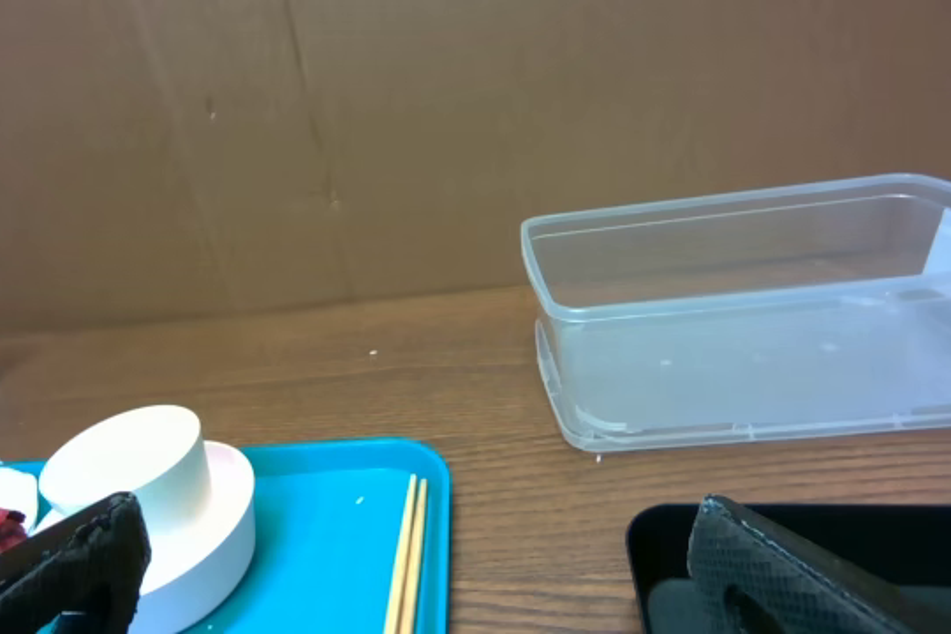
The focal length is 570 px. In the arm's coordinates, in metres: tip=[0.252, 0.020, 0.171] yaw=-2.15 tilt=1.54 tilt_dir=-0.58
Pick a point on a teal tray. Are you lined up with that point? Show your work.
Teal tray: at (328, 501)
Where the gripper would land if it went straight down: below the picture
Gap right in the picture ≈ -0.085 m
Gap up in the picture ≈ 0.203 m
Picture right, in the arm's axes = (cos(yaw), sin(yaw)) = (cos(-2.15), sin(-2.15)) = (-0.547, -0.837)
Picture up, in the arm's axes = (-sin(yaw), cos(yaw)) = (0.837, -0.547)
Move = gap right · picture right + gap up · picture up = -0.085 · (-0.547, -0.837) + 0.203 · (0.837, -0.547) = (0.216, -0.040) m
Goal = tip + move = (0.252, 0.020) + (0.216, -0.040) = (0.468, -0.020) m
Distance to move = √(0.216² + (-0.040)²) = 0.220 m
Lined up (within 0.02 m)? 0.220 ≥ 0.02, so no
